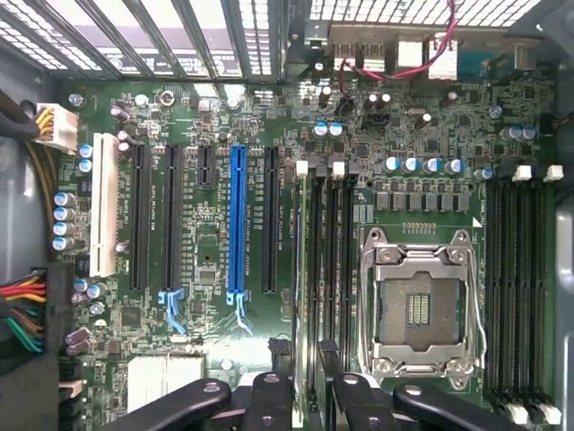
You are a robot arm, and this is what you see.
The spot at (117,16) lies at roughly 15.8 centimetres from the camera.
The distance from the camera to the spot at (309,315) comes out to 22.5 centimetres.
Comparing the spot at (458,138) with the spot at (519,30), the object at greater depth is the spot at (458,138).
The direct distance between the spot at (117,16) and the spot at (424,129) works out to 18.5 centimetres.
